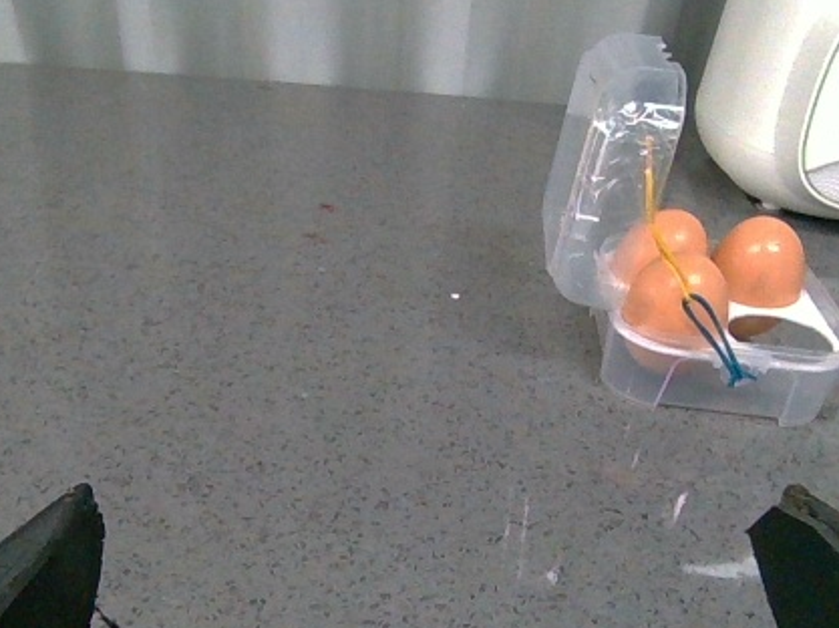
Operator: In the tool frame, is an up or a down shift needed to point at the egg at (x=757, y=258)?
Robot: down
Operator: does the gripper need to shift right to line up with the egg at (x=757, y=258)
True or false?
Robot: true
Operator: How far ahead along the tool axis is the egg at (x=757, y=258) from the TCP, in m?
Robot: 0.249
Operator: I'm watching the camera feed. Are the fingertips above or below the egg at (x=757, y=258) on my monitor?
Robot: below
